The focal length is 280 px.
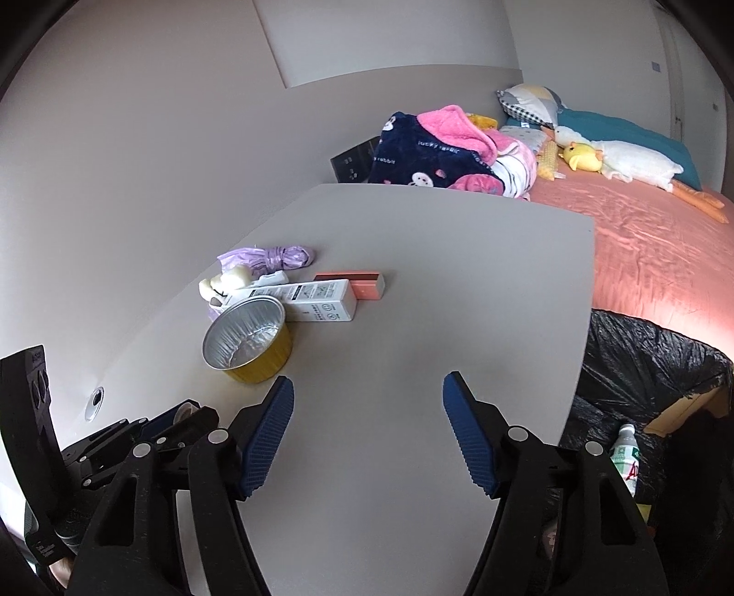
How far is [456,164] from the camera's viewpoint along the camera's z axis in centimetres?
46.8

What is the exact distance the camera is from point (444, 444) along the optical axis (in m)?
0.152

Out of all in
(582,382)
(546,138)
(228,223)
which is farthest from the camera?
(546,138)

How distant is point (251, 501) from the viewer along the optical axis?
14.8cm

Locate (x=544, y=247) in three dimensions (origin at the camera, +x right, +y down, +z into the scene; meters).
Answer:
(0.180, -0.063, 0.242)

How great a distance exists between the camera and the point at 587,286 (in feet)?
0.642

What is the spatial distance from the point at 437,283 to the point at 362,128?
0.514 metres

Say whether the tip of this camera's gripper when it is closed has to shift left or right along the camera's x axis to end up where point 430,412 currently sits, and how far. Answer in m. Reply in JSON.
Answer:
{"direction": "right", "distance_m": 0.039}

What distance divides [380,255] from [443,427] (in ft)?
0.632

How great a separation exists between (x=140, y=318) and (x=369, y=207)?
0.397 m

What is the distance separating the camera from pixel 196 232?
0.376 m

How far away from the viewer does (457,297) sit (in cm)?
23.0

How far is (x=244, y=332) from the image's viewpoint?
0.258 m

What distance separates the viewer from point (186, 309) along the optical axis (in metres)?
0.342

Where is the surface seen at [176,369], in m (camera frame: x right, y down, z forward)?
(-0.217, 0.069, 0.261)

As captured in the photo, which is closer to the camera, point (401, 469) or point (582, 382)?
point (401, 469)

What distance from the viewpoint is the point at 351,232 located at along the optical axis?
351 millimetres

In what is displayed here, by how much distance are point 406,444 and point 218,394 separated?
6.78 inches

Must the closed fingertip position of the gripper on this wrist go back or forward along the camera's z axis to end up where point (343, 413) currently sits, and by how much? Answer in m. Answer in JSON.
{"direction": "forward", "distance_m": 0.056}

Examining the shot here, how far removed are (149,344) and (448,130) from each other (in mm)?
647

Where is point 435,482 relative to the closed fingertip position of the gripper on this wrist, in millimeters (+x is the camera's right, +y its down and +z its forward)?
(38, 64, 8)

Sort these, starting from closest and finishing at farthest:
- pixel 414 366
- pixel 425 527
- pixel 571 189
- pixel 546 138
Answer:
1. pixel 425 527
2. pixel 414 366
3. pixel 571 189
4. pixel 546 138

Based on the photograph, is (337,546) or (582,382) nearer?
(337,546)

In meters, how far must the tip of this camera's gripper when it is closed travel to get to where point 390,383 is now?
0.066

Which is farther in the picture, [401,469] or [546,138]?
[546,138]

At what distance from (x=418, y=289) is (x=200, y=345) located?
243mm

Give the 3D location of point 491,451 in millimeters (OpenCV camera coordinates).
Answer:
(34, 39, 65)
